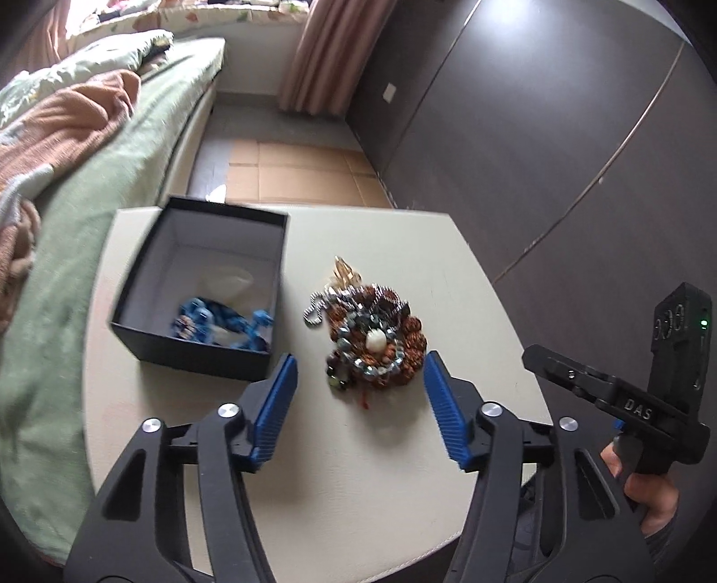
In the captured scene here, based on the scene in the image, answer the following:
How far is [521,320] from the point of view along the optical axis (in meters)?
0.641

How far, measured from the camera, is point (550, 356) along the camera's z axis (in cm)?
14.2

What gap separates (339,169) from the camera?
1.205m

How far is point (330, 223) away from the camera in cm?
30.2

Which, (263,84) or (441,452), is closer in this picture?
(441,452)

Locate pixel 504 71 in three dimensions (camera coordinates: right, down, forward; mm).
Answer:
(449, -667, 560)

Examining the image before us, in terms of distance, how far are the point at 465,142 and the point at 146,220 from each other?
89.3 cm

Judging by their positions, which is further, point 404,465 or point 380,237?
point 380,237

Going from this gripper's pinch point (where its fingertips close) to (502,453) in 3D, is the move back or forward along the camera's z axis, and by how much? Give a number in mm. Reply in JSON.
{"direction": "back", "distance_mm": 76}

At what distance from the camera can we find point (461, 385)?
90 mm

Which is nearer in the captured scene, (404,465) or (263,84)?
(404,465)

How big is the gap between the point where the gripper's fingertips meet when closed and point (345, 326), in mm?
75

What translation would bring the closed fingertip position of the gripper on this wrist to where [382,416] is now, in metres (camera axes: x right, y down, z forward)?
(0.019, 0.068, 0.071)

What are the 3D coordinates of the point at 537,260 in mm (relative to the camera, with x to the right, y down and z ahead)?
(454, -67, 592)

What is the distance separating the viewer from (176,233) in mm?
203

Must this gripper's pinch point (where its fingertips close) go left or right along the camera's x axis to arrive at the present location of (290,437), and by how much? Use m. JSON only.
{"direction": "left", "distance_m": 0.048}

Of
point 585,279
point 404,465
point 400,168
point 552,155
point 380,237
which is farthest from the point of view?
point 400,168

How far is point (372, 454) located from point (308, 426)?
0.174 ft

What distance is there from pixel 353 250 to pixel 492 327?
18.5cm

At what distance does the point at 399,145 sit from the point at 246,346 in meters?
1.168

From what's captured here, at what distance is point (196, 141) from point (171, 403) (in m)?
0.974

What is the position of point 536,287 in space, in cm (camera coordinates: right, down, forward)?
(45.3, 0.1, 59.8)

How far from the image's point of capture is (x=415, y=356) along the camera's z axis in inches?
8.75

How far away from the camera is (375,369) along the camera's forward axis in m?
0.191

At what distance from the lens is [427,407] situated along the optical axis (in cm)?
21.8

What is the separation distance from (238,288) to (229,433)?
15.2 cm

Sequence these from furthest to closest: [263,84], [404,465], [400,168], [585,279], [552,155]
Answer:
[263,84], [400,168], [552,155], [585,279], [404,465]
